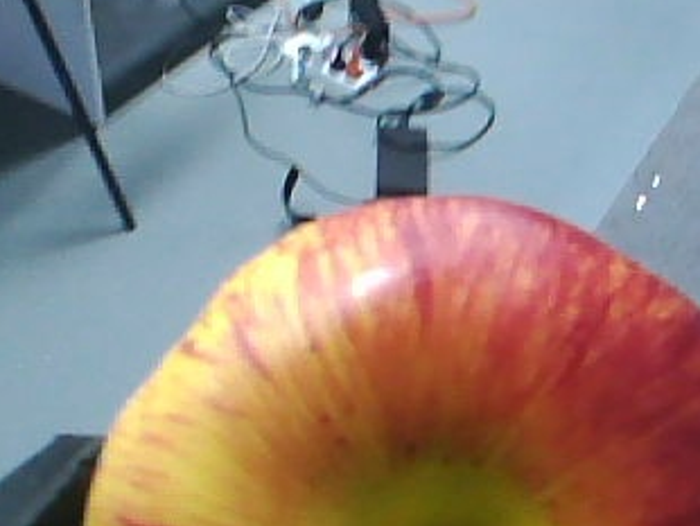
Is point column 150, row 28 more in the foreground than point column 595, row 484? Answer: No.
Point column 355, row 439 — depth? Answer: About 0.3 ft.
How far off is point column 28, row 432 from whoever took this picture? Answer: About 5.6 ft.
